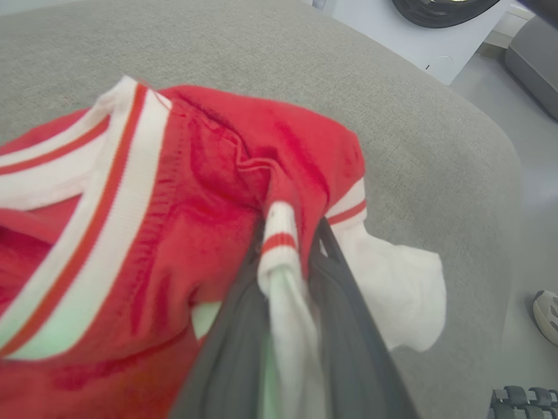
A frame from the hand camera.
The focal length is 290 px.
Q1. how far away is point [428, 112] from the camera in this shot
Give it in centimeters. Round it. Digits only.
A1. 29

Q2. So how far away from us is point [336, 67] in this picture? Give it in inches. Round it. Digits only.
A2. 12

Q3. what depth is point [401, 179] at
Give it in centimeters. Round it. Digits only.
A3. 22

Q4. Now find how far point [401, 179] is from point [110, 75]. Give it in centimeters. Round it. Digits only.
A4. 23

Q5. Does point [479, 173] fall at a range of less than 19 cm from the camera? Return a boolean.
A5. false

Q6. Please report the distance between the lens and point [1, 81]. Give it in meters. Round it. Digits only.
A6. 0.18

